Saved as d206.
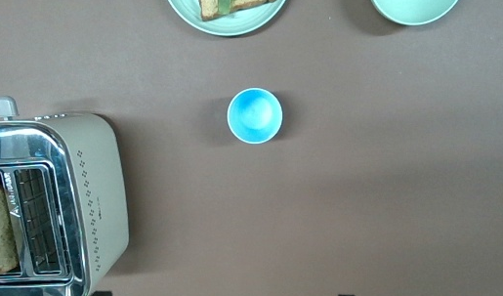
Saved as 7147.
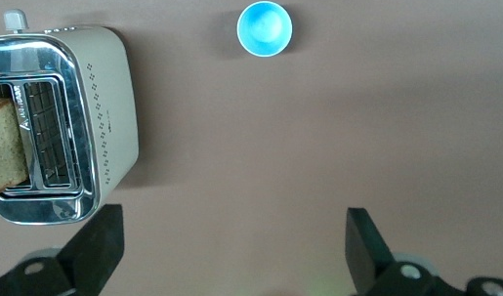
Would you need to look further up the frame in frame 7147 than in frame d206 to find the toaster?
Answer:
yes
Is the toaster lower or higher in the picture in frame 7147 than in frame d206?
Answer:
higher
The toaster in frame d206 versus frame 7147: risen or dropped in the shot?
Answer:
dropped
